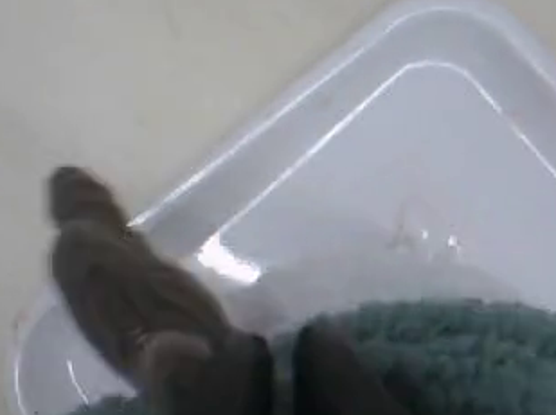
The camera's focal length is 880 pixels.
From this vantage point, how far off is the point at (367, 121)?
26.9 centimetres.
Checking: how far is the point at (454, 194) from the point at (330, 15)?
6.7 centimetres.
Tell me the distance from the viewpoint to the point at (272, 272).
26.9 centimetres.
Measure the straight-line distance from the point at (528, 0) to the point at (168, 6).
11.0 centimetres.
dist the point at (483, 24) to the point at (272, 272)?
9.8 centimetres.
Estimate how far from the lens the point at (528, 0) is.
26.7 centimetres.
